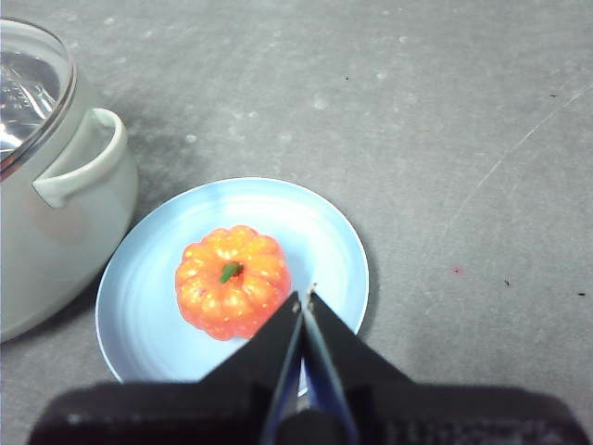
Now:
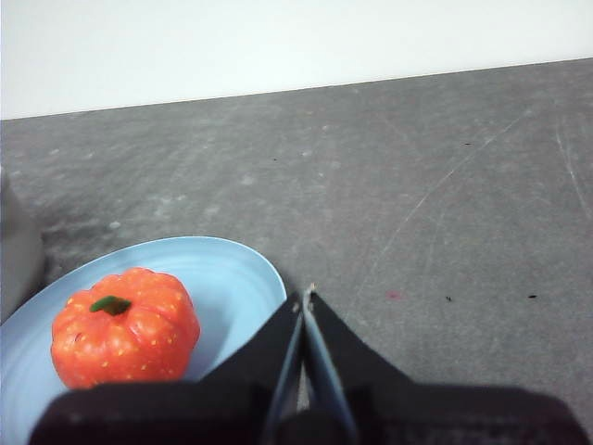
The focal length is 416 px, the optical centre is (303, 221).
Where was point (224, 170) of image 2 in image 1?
[294, 83]
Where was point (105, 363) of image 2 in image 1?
[226, 318]
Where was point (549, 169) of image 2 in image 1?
out of view
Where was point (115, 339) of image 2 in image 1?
[234, 300]
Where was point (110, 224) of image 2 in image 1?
[187, 137]
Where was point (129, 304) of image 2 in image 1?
[243, 268]
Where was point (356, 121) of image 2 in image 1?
[437, 37]
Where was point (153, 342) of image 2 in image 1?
[264, 305]
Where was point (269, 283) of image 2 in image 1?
[348, 243]
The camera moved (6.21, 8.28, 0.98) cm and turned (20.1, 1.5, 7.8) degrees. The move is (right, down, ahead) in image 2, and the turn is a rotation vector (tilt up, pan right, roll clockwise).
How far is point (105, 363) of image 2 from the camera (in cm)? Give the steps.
Match in image 1: (226, 318)
Lens distortion: small
Corrected for the turn = (226, 318) rotated by (-20.1, -1.5, -7.8) degrees = (228, 507)
Disparity in y = 507 - 363 = 144 px
Pixels from centre = 507 - 221 = 286 px
Depth = (focal length × move down - pixels from centre × move ahead) / disparity = (416 × 8.28 - 286 × 0.98) / 144 = (3444.48 - 280.28) / 144 = 3164.2 / 144 = 22.0 cm
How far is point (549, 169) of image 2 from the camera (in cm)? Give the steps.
Match in image 1: out of view, so can't triangulate
Depth by eye ≈ 40.2 cm
